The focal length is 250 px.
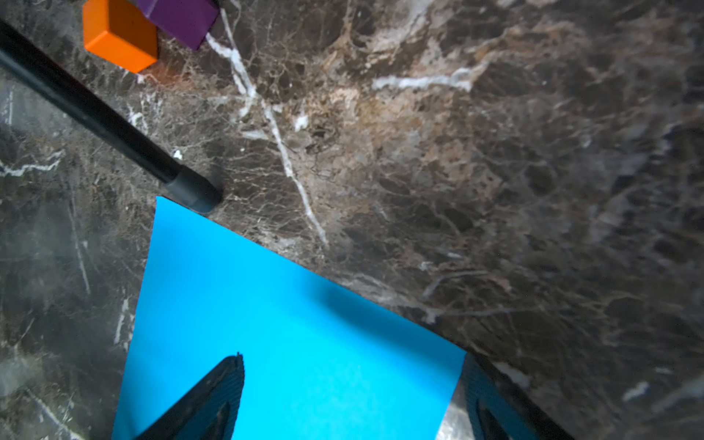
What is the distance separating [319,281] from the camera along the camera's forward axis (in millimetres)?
123

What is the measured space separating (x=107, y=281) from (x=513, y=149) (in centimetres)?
28.7

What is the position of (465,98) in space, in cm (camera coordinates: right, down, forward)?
(4.7, -4.7, 9.8)

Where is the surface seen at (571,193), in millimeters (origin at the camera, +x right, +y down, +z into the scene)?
(77, -10, 85)

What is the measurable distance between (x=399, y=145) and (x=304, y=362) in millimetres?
109

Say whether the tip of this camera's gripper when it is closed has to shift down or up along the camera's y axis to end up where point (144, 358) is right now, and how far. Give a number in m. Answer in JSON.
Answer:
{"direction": "down", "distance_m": 0.039}

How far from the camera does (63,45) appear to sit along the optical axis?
0.777ft

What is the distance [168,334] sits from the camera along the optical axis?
168 mm

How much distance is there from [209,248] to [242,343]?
0.188 ft

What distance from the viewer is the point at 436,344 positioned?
10.1cm

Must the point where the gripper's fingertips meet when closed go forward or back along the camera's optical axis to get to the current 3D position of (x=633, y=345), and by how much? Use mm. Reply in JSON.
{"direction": "back", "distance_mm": 17}

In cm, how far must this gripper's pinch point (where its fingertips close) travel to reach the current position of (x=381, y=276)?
3.6

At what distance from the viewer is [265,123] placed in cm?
13.8

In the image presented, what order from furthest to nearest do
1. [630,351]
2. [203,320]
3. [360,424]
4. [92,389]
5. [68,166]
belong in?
[68,166]
[92,389]
[203,320]
[360,424]
[630,351]

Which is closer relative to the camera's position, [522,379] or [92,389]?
[522,379]

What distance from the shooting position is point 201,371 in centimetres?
15.4

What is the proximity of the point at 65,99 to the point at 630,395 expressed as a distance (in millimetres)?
222

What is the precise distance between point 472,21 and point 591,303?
0.106 m

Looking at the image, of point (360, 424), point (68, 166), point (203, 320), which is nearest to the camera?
point (360, 424)

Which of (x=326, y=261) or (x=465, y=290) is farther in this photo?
(x=326, y=261)

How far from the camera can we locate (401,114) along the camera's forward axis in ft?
0.354

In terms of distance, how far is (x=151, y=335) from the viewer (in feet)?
0.574

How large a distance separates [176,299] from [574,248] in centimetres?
21.2

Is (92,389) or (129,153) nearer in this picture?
(129,153)

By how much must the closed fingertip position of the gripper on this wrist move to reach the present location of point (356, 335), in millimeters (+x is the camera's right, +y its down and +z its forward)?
(3, -3, 19)

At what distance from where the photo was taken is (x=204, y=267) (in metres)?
0.155

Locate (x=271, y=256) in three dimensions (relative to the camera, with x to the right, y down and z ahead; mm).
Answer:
(-42, 16, 135)
